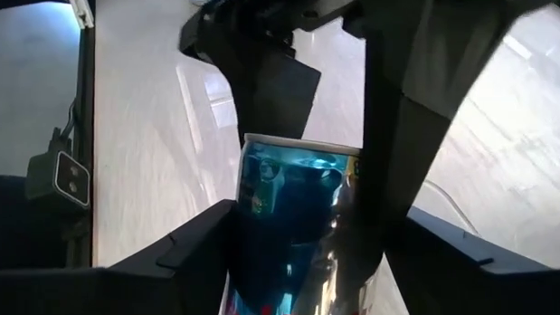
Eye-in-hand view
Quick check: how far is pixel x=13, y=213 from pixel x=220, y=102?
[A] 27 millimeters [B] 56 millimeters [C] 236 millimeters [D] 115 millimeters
C

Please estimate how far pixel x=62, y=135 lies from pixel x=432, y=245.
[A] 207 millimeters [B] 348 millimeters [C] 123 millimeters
B

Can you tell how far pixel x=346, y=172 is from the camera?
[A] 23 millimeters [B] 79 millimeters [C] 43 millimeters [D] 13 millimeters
B

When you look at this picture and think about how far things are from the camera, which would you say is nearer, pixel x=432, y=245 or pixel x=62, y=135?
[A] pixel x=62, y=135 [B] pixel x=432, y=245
B

